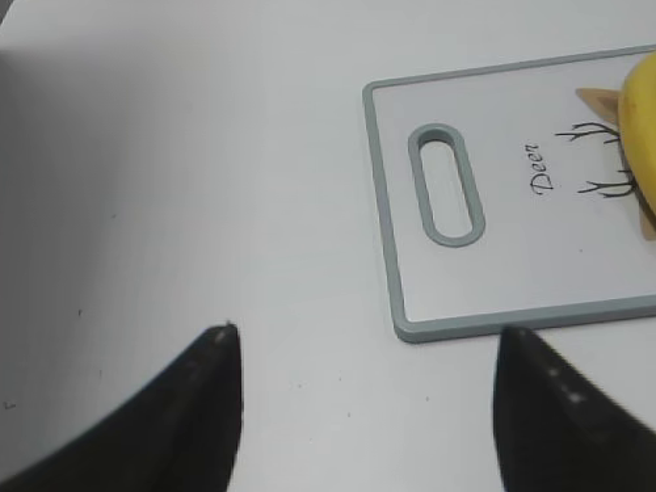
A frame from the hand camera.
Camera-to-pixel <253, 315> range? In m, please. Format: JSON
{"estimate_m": 0.398}

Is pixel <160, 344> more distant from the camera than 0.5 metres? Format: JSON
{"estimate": false}

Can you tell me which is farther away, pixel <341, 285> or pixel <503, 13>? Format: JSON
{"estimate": "pixel <503, 13>"}

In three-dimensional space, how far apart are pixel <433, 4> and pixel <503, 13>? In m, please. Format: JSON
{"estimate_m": 0.062}

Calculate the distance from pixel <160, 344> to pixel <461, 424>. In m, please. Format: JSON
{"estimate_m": 0.180}

